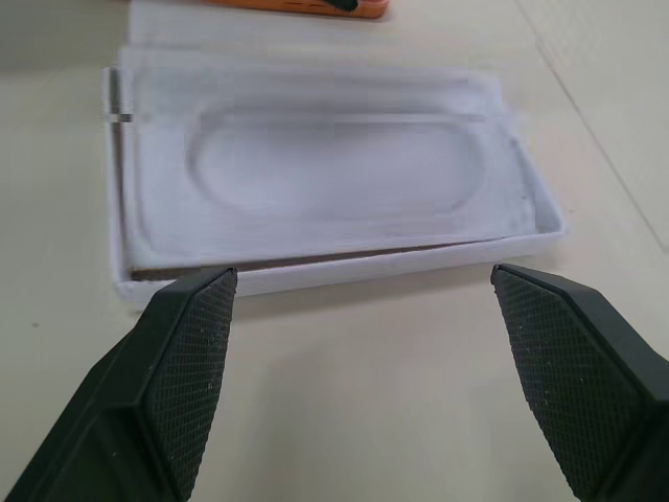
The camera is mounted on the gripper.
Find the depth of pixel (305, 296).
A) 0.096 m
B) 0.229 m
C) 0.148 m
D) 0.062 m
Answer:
C
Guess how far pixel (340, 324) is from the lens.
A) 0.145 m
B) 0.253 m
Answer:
A
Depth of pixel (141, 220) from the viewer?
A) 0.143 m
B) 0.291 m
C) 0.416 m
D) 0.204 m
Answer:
A
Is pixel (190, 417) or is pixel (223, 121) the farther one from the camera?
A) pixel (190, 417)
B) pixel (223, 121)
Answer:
B
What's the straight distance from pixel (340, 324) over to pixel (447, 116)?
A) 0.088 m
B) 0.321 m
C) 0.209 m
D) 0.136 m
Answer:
D
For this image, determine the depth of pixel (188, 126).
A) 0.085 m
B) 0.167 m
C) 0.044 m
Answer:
B
